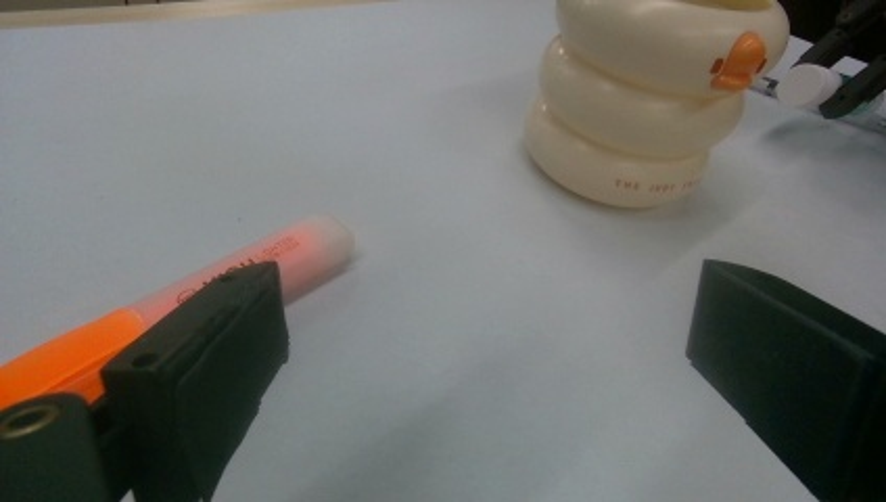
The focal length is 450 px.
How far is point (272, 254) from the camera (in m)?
0.17
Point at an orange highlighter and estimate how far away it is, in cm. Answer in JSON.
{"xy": [308, 247], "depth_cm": 17.6}
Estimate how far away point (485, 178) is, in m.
0.24
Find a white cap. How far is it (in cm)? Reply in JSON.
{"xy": [809, 82], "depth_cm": 28.4}
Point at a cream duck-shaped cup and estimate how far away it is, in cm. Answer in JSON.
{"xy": [653, 61], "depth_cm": 18.1}
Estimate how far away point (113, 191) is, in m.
0.20
